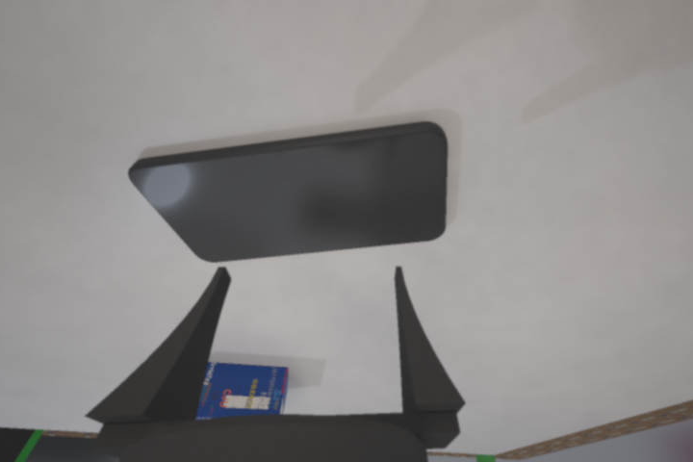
Q: What is the lateral distance, with direction, from the gripper tips to the box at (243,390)?
A: Best guess: 11.5 centimeters left.
Q: I want to know the distance between the gripper fingertips and the phone.
A: The phone is 4.9 centimeters away.
Q: From the jaws, how far left or right is the spot at (37,180)?
A: I'd say 14.9 centimeters left.
Q: State the lateral offset of the spot at (498,361) with respect to the gripper tips.
A: Should be 16.2 centimeters right.
Q: How far forward along the gripper's pointing direction does the spot at (498,361) sit relative to the gripper's fingertips?
A: 5.2 centimeters forward.
